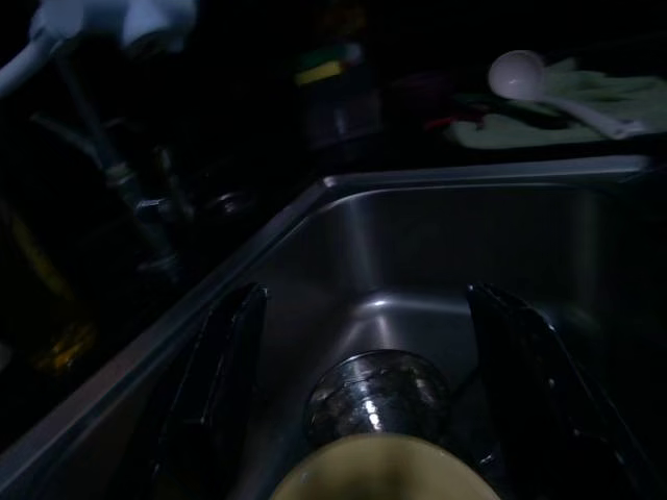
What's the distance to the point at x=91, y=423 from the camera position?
Roughly 303 mm
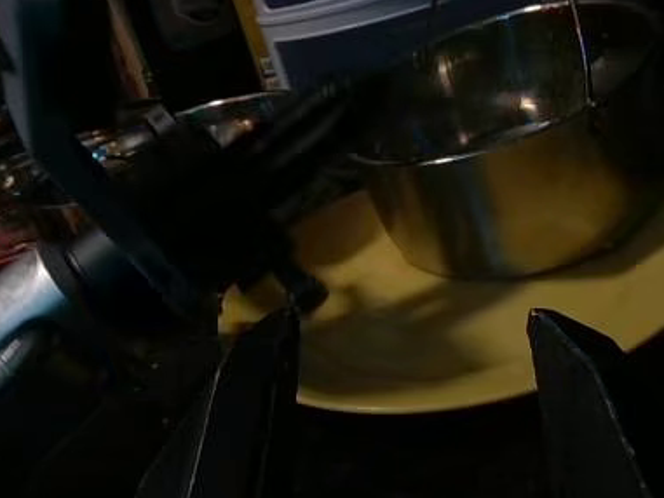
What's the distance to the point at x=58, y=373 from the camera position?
Roughly 231 mm
